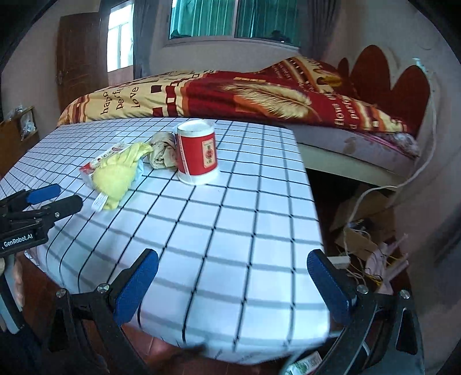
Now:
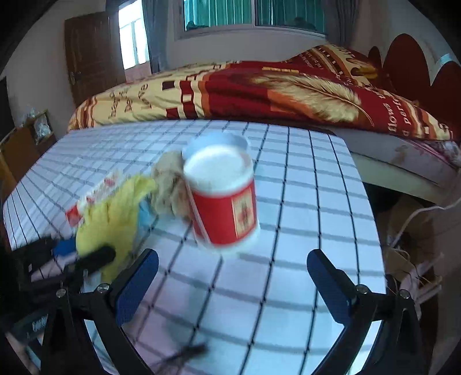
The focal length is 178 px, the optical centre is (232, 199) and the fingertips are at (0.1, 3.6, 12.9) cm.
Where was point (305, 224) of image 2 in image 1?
[248, 185]
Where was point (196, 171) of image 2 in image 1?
[183, 129]
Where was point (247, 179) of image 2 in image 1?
[210, 132]
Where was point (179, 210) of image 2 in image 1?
[168, 162]
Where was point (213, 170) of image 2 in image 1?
[193, 126]
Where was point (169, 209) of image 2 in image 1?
[161, 163]
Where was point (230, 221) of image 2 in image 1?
[201, 155]
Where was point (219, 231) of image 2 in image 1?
[194, 163]
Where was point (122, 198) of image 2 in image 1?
[129, 153]
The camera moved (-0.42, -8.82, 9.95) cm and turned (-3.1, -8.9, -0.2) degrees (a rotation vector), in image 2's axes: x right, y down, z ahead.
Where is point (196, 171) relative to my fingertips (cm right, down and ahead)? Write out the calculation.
In image 1: (183, 129)
Lens distortion: too large to triangulate
Depth ≈ 12.5 cm
Right of the camera = (x − centre x) × depth / focal length = (196 − 232) × 12.5 / 178 = -2.5 cm
Down from the camera = (y − centre y) × depth / focal length = (171 − 199) × 12.5 / 178 = -2.0 cm
Offset = (right, down, depth) − fingertips = (-2.5, -2.0, 12.5) − (0.1, 3.6, 12.9) = (-2.6, -5.6, -0.4) cm
Would closing now pinch that exact spot? no
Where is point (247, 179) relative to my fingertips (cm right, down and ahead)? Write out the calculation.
In image 1: (210, 132)
Lens distortion: too large to triangulate
Depth ≈ 12.3 cm
Right of the camera = (x − centre x) × depth / focal length = (247 − 232) × 12.3 / 178 = 1.0 cm
Down from the camera = (y − centre y) × depth / focal length = (179 − 199) × 12.3 / 178 = -1.4 cm
Offset = (right, down, depth) − fingertips = (1.0, -1.4, 12.3) − (0.1, 3.6, 12.9) = (0.9, -5.0, -0.6) cm
Would closing now pinch that exact spot? no
